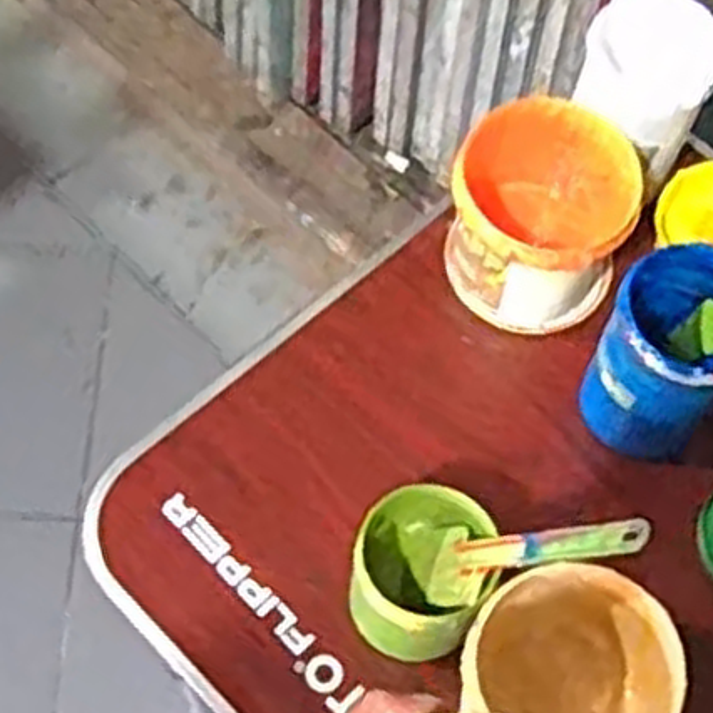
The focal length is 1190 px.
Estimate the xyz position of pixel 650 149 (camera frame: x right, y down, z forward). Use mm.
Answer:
(217, -152, 879)

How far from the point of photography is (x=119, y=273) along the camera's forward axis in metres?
1.731

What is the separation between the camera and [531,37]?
1221mm

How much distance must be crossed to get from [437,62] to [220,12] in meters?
0.368

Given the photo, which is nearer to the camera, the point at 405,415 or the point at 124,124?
the point at 405,415

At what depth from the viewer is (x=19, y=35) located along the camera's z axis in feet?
6.174

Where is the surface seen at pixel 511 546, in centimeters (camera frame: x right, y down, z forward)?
(9.3, 11.4, 70.8)

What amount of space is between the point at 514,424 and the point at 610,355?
0.414ft

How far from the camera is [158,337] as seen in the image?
5.543 ft

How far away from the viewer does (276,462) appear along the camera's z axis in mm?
867

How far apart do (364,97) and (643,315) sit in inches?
35.73

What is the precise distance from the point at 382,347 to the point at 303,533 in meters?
0.159

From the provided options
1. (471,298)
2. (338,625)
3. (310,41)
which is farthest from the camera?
(310,41)

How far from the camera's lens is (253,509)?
84.7 centimetres

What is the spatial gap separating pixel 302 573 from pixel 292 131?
1.022m

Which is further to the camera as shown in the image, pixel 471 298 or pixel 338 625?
pixel 471 298

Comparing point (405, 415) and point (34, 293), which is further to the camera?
point (34, 293)

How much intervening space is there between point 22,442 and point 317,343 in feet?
2.724

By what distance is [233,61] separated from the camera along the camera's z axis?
1738 mm

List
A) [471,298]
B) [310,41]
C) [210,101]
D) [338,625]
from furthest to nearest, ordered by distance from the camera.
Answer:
[210,101] → [310,41] → [471,298] → [338,625]

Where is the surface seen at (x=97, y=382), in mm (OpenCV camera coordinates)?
(-357, 37, 1661)

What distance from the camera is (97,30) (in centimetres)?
187.1

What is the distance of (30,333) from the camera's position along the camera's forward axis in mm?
1684
